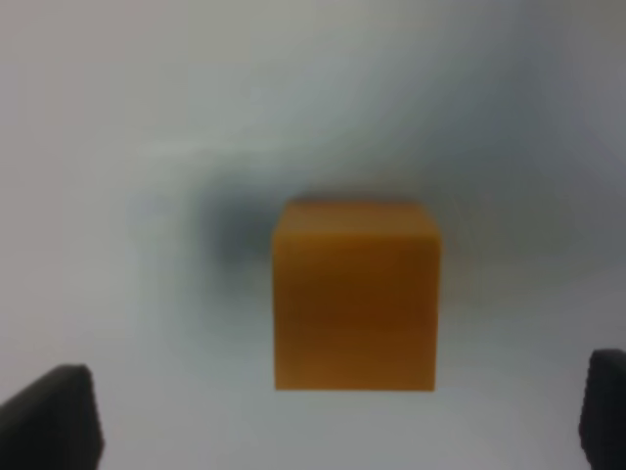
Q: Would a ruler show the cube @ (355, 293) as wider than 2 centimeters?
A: yes
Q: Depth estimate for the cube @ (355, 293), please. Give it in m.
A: 0.137 meters
